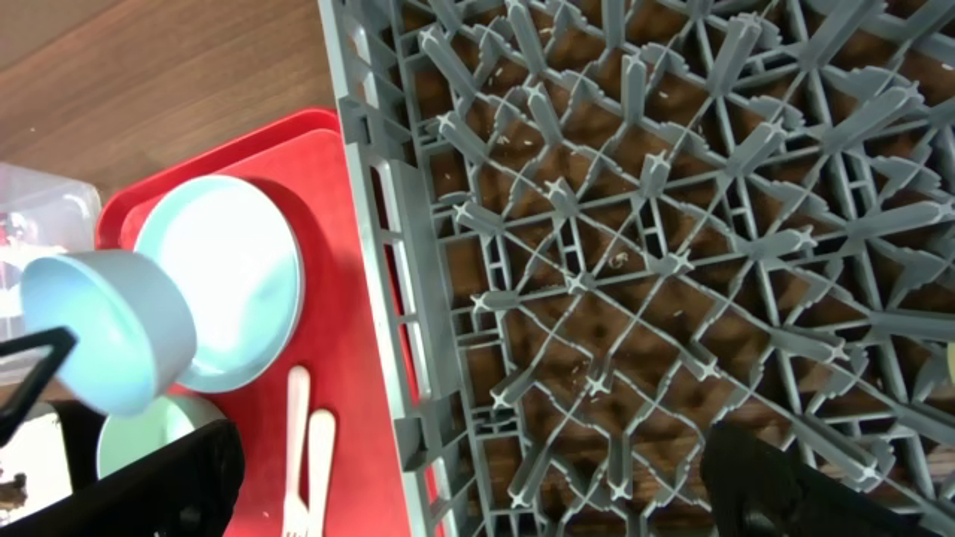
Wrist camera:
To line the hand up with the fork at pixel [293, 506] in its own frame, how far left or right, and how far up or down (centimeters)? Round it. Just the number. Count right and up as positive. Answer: -15, -27
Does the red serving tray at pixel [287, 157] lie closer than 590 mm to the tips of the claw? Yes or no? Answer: Yes.
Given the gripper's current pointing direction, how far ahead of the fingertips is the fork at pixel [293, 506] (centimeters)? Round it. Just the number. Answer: 20
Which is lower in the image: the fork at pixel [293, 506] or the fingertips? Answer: The fork at pixel [293, 506].
